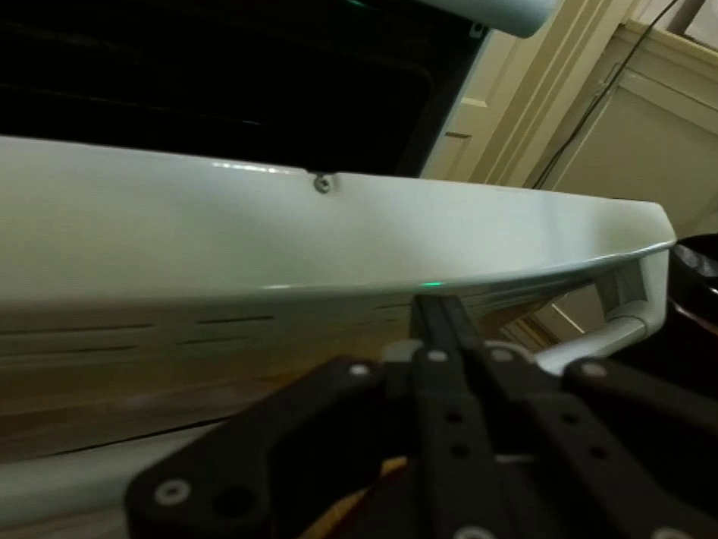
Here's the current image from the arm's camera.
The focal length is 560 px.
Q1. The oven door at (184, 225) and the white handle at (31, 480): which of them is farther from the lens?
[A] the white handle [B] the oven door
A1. [B]

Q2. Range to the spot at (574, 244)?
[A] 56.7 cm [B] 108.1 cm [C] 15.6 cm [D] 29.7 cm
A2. [D]

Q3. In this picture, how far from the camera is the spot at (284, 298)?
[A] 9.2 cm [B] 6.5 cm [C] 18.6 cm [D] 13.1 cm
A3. [C]

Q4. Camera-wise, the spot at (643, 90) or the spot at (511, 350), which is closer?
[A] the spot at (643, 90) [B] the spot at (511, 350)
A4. [B]

